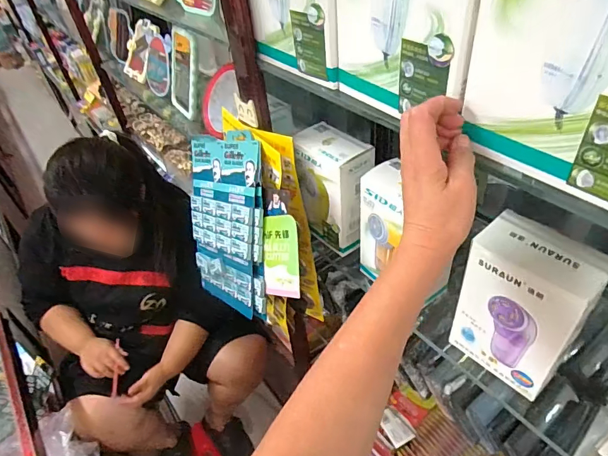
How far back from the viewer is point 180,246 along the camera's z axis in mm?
1150

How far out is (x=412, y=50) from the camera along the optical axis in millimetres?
370

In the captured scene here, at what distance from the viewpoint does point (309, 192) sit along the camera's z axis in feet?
2.25

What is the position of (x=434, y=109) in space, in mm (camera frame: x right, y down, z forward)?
(105, -96, 340)

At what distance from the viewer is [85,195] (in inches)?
37.43

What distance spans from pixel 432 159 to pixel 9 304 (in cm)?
124.4

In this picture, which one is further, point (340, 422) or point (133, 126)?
point (133, 126)

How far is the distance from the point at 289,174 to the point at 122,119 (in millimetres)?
1284

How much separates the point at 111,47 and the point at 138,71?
0.29 m

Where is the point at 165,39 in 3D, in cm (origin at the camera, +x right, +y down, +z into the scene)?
(-38.2, -52.1, 116.5)

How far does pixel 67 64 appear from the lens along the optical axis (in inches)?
88.71

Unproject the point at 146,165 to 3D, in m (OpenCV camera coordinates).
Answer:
(-0.379, -0.150, 1.016)

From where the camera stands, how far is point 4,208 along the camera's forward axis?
202.7 cm

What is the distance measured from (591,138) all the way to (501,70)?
8.0 cm

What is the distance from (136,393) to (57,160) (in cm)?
61.3

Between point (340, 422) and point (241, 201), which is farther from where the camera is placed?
point (241, 201)

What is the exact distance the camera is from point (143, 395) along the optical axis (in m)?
1.09

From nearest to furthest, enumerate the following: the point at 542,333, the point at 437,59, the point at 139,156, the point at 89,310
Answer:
the point at 437,59
the point at 542,333
the point at 139,156
the point at 89,310

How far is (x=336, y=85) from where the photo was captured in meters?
0.49

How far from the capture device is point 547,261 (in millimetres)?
415

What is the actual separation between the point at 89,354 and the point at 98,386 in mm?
160

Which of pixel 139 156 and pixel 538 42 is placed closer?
pixel 538 42

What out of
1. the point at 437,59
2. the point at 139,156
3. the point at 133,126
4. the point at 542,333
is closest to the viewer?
the point at 437,59
